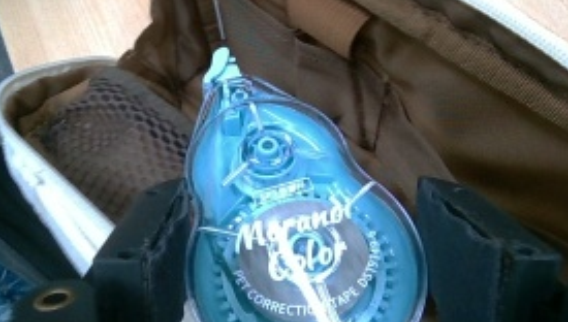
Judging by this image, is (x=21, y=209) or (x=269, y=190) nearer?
(x=269, y=190)

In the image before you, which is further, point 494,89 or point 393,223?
point 494,89

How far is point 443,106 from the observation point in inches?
5.11

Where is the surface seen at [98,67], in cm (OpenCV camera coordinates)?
(-7.5, -3.8, 17.9)

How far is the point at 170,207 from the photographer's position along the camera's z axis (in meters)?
0.081

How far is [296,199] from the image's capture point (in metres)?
0.086

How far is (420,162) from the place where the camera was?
15.1 centimetres

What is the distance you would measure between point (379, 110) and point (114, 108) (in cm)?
9.4

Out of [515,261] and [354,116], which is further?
[354,116]

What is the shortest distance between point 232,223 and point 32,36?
0.242 m

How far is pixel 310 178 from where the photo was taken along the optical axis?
0.089 m

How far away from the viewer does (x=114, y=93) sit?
0.163m

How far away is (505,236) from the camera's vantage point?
0.071 meters

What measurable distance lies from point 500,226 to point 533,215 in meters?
0.063

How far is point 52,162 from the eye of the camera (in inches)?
5.85

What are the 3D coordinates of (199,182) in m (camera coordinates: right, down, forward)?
(-0.018, 0.005, 0.093)

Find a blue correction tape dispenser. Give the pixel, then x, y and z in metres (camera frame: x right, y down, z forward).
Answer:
(302,248), at (0.003, 0.016, 0.083)
